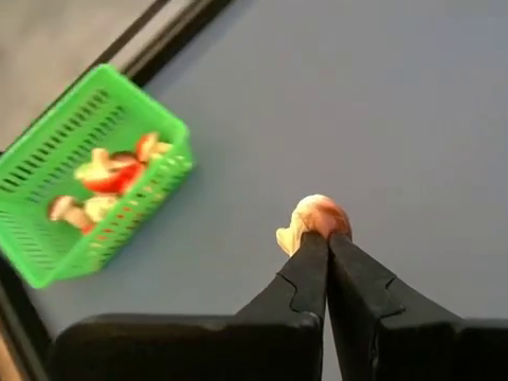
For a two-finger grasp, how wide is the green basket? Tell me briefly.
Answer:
0.154 metres
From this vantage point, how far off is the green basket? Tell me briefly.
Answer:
The depth is 0.308 metres.
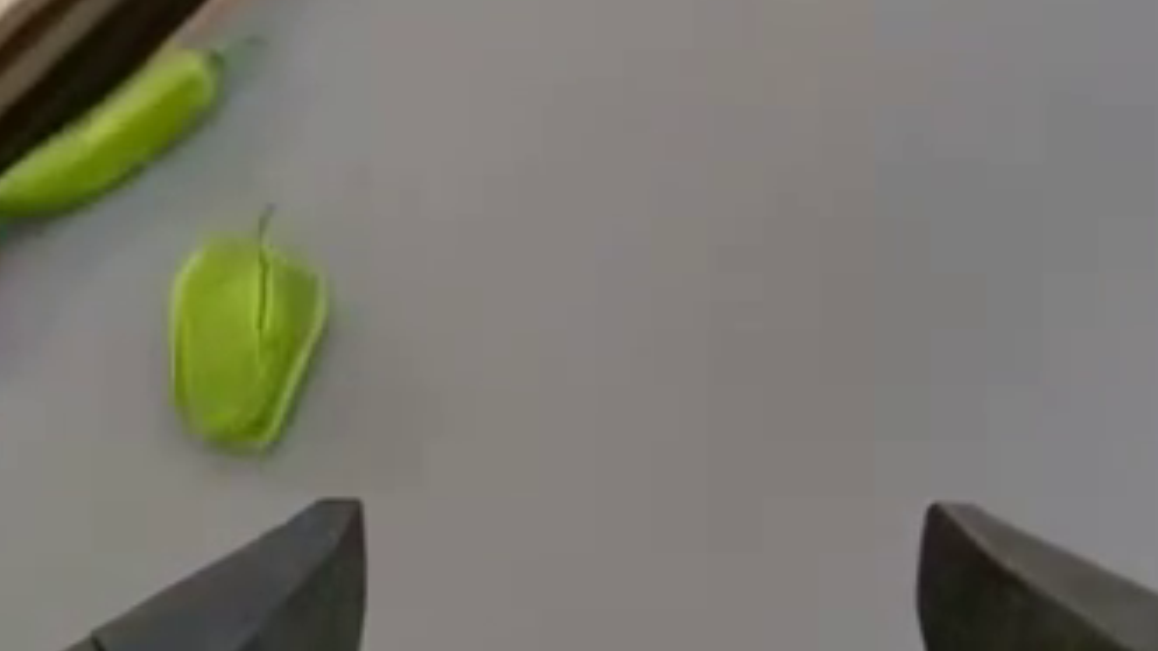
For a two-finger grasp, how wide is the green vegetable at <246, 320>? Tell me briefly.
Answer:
0.027 metres
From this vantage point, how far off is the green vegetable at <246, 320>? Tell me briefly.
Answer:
The depth is 0.207 metres.
